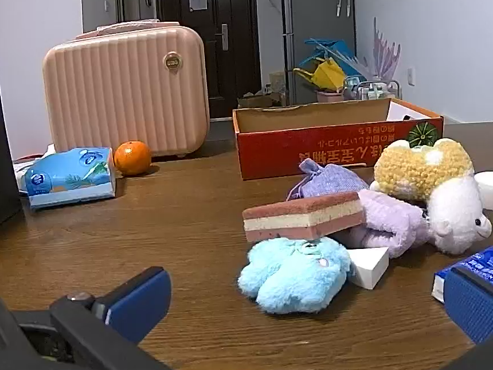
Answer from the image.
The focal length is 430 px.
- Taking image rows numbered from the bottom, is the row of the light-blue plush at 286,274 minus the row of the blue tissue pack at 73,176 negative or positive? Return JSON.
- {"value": "negative"}
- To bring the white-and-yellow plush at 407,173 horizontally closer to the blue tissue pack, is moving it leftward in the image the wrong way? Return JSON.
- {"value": "no"}
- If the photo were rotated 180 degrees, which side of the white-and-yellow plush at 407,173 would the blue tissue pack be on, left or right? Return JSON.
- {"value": "right"}
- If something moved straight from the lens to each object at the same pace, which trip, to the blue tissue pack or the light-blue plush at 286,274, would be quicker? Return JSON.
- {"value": "the light-blue plush"}
